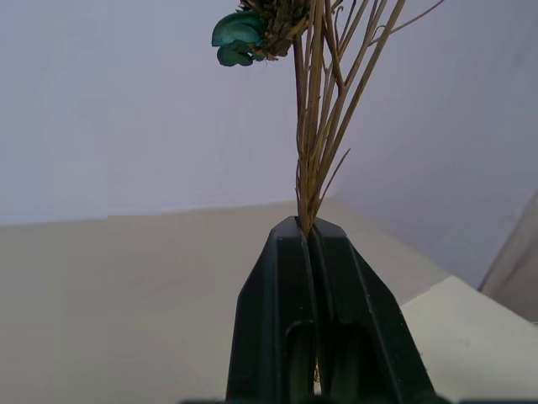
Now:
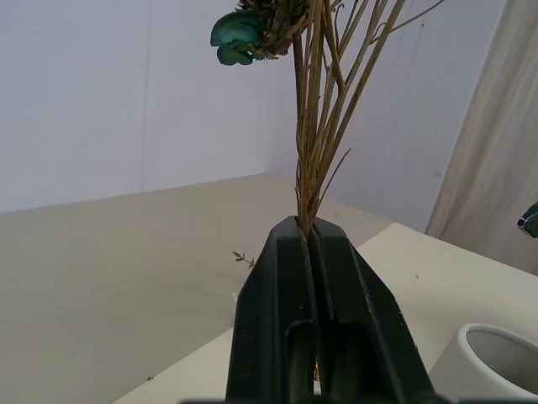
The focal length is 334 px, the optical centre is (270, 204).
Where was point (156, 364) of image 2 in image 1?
[212, 392]
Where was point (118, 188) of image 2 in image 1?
[192, 209]
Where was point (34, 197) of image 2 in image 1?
[125, 212]
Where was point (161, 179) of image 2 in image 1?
[229, 204]
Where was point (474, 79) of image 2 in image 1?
out of view
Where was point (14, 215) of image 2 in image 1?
[108, 226]
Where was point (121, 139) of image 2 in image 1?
[200, 168]
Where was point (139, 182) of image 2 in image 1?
[210, 205]
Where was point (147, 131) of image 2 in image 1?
[223, 162]
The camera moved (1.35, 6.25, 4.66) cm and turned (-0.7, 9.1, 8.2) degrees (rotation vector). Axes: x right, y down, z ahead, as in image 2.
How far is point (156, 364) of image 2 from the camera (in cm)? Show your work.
Same point in image 1: (212, 392)
Lens distortion: small
Corrected for the turn = (212, 392) rotated by (0.7, -9.1, -8.2) degrees = (185, 403)
Parallax in y = 403 − 364 = 39 px
Pixels from centre = 403 − 204 = 199 px
Depth = (focal length × move down − pixels from centre × move ahead) / parallax = (334 × 6.25 − 199 × 4.66) / 39 = (2087.5 − 927.34) / 39 = 1160.16 / 39 = 29.7 cm
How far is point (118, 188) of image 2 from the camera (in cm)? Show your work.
Same point in image 1: (192, 209)
Lens distortion: small
Corrected for the turn = (192, 209) rotated by (0.7, -9.1, -8.2) degrees = (135, 221)
Parallax in y = 221 − 188 = 33 px
Pixels from centre = 221 − 204 = 17 px
Depth = (focal length × move down − pixels from centre × move ahead) / parallax = (334 × 6.25 − 17 × 4.66) / 33 = (2087.5 − 79.22) / 33 = 2008.28 / 33 = 60.9 cm
